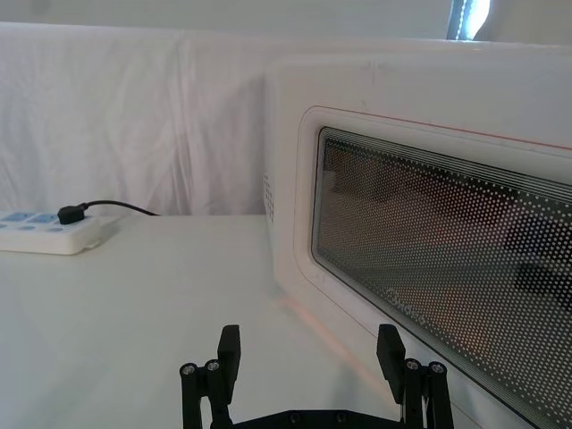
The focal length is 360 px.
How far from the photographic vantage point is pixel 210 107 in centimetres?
62.0

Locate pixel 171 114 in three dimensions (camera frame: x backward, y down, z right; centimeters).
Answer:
(-61.5, -17.3, -20.5)

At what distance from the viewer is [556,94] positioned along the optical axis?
0.143 meters

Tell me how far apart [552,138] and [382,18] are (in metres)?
0.815

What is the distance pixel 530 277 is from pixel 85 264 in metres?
0.475

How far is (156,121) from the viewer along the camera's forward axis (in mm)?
616

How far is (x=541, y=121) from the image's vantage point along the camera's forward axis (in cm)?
15.0

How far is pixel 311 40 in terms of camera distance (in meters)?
0.611

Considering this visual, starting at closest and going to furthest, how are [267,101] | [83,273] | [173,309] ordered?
[173,309] → [83,273] → [267,101]

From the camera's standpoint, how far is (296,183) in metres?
0.327

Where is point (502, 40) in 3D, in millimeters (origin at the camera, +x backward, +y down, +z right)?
(-873, -432, 532)

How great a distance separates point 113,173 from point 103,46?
0.690 ft

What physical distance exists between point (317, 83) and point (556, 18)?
36.75 inches

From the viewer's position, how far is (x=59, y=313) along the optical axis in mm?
362

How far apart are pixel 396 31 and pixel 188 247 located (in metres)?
0.713

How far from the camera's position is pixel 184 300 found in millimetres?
389

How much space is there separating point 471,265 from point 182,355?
0.249 metres

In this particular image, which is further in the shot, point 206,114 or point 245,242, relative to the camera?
point 206,114

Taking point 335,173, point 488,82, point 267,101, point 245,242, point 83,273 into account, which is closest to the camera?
point 488,82

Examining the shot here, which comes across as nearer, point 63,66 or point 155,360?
point 155,360

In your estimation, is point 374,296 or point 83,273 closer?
point 374,296

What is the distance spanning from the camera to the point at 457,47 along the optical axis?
64.2 centimetres

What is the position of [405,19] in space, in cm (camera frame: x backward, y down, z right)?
(-83.4, -46.3, 27.6)
